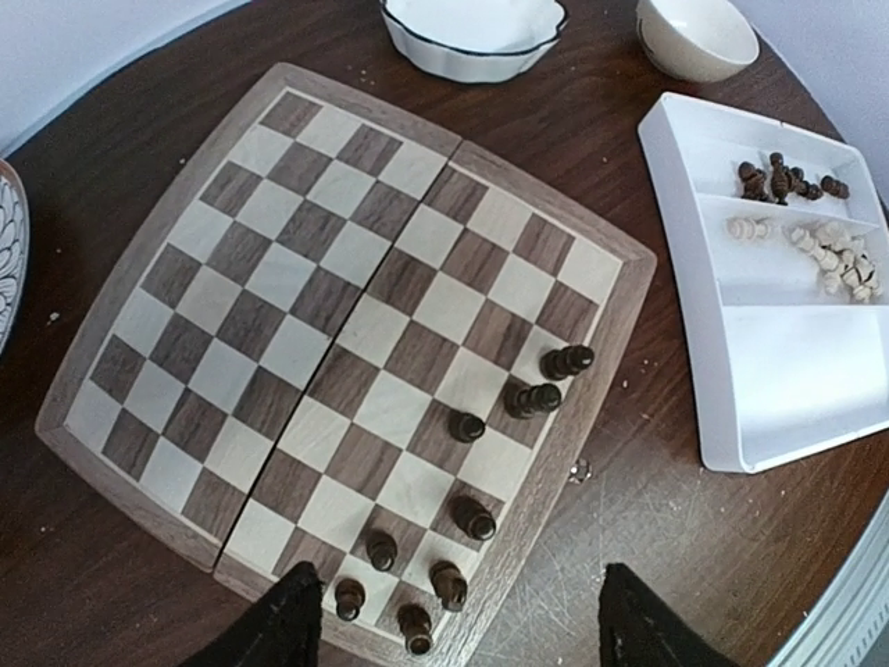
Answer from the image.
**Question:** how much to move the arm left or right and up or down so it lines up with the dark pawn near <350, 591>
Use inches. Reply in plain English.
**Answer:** 2.1 inches left and 4.2 inches down.

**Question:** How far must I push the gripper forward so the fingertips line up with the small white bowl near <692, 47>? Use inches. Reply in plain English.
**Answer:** The small white bowl near <692, 47> is 11.4 inches ahead.

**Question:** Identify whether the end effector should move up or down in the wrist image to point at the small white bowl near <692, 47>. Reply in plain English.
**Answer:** The answer is up.

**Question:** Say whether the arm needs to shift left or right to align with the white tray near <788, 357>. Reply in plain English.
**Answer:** right

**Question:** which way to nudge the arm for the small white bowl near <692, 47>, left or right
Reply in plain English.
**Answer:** For the small white bowl near <692, 47>, it's right.

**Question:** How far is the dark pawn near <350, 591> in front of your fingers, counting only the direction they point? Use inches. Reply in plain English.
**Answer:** About 2.9 inches along the axis.

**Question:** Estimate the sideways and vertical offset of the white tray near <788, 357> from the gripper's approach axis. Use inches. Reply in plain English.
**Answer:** To line the gripper up with the white tray near <788, 357> in its own frame, it should move 10.1 inches right and 1.8 inches down.

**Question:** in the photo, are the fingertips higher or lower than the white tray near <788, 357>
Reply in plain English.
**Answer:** The fingertips are lower in the photo.

